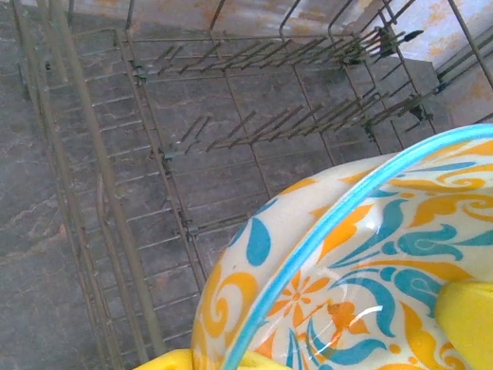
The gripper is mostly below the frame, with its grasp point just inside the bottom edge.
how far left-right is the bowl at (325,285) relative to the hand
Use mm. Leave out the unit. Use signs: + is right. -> 42
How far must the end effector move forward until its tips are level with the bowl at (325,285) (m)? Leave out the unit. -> 0.045
